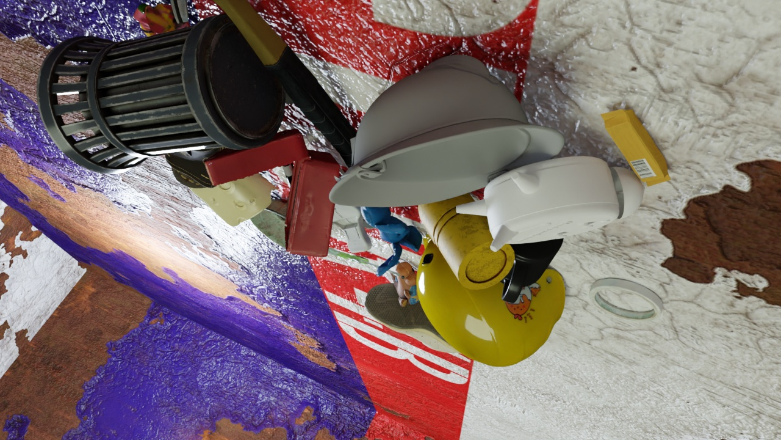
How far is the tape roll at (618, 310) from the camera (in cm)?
76.0
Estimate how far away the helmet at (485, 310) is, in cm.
84.9
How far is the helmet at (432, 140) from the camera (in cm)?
55.8
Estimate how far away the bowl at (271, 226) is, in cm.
106.6
